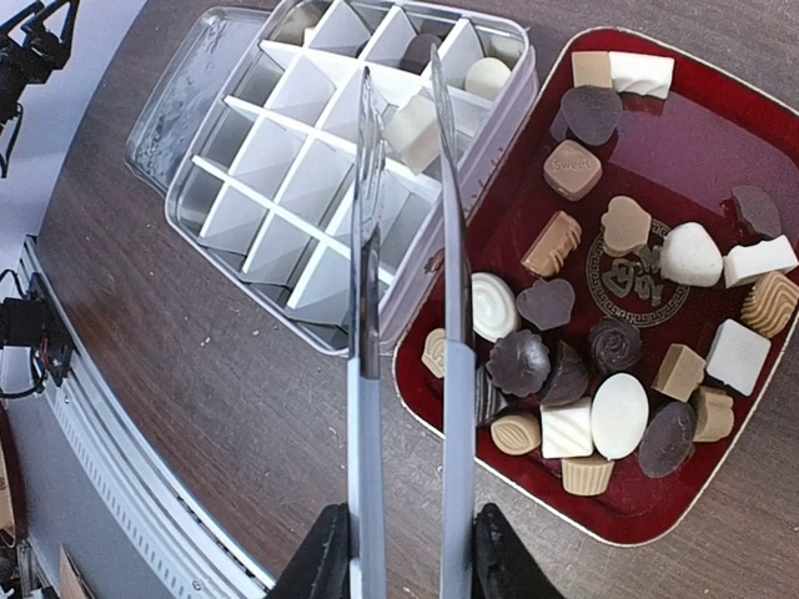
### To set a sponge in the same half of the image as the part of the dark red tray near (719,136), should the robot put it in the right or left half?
right

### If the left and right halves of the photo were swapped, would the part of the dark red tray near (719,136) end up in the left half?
yes

